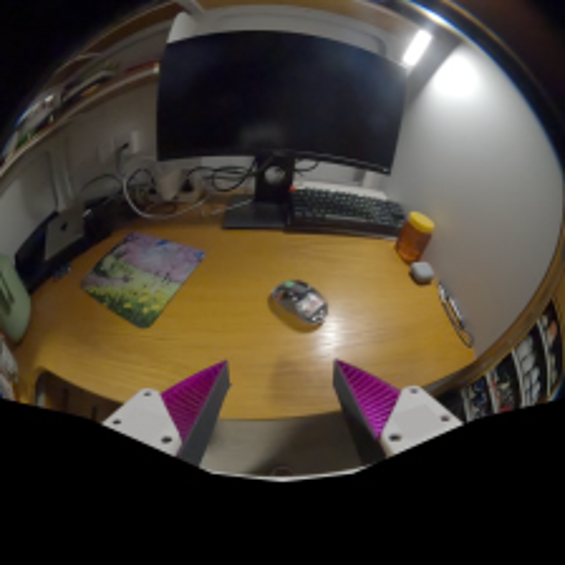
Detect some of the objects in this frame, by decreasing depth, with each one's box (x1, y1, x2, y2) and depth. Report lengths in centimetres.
- black keyboard: [288, 189, 406, 237]; 51.5 cm
- orange pill bottle: [396, 212, 434, 262]; 45.8 cm
- floral mouse pad: [81, 232, 204, 328]; 37.4 cm
- computer mouse: [270, 280, 328, 325]; 35.2 cm

